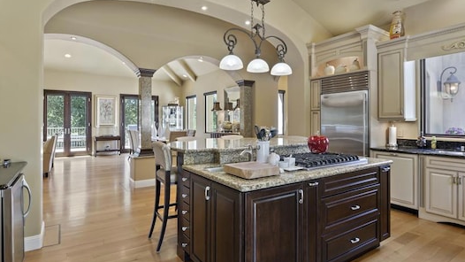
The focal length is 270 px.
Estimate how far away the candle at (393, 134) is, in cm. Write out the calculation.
Opposite edges: (392, 125), (392, 146)
Real size ≈ 33.7 cm
Size in the image = 146 − 125 = 21 px
Depth = focal length × real size / size in the image = 270 × 33.7 / 21 = 433.3 cm
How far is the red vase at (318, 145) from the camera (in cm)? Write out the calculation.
Opposite edges: (307, 144), (329, 144)
Real size ≈ 22.9 cm
Size in the image = 329 − 307 = 22 px
Depth = focal length × real size / size in the image = 270 × 22.9 / 22 = 281.0 cm
